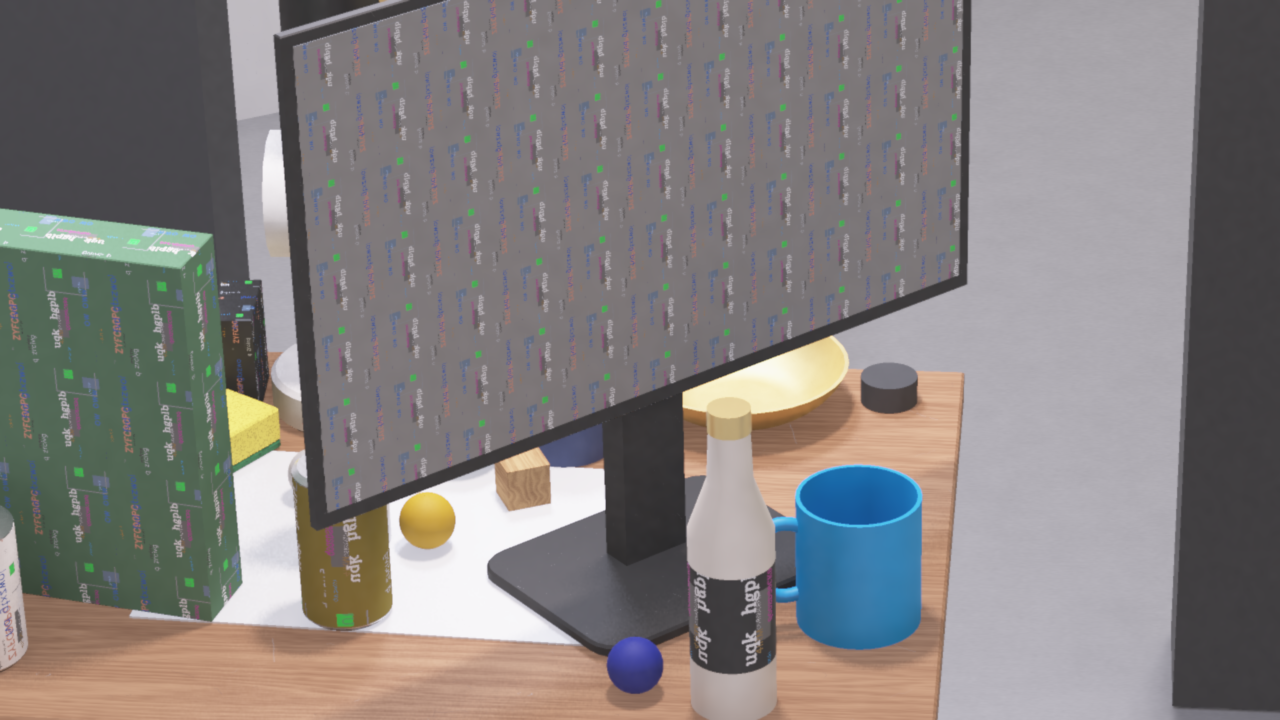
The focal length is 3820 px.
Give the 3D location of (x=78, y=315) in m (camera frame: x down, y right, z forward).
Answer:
(-0.031, -0.393, 2.675)

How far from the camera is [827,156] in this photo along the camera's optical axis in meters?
2.758

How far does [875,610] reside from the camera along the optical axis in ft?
8.845

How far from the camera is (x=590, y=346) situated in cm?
268.4

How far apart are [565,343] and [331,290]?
0.697 feet

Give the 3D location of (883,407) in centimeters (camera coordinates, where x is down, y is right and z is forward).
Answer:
(3.8, 19.2, 301.8)

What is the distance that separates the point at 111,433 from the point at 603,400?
35.0 cm

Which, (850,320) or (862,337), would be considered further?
(862,337)

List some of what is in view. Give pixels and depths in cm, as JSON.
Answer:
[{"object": "ball", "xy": [427, 520], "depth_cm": 282.1}, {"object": "cap", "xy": [889, 388], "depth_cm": 301.0}]

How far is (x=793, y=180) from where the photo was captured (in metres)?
2.746

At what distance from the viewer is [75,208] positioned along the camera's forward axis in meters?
4.638

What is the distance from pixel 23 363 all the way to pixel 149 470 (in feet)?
0.384

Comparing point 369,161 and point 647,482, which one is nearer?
point 369,161

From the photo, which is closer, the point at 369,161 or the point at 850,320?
the point at 369,161

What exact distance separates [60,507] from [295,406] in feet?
0.973

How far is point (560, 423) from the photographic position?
8.835ft

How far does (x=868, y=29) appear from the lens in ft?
8.981

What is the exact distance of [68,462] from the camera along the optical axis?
2737 millimetres
